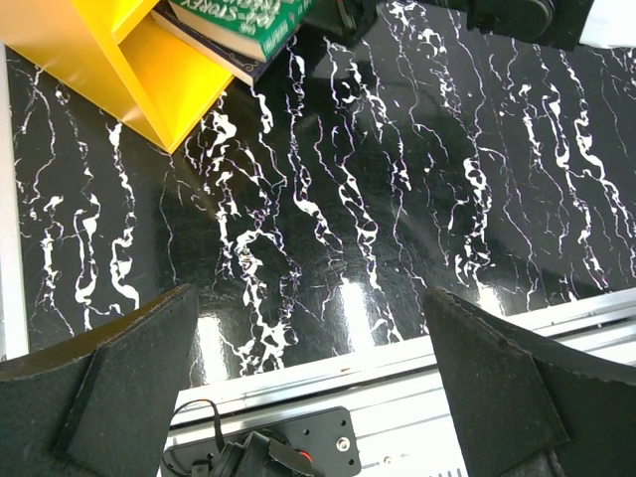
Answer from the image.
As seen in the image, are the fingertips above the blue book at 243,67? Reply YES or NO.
NO.
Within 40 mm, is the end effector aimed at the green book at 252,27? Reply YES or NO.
NO.
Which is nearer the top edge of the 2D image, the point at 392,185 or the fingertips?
The point at 392,185.
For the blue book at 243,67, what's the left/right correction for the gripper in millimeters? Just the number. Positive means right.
-88
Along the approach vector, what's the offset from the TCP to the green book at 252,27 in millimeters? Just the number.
349
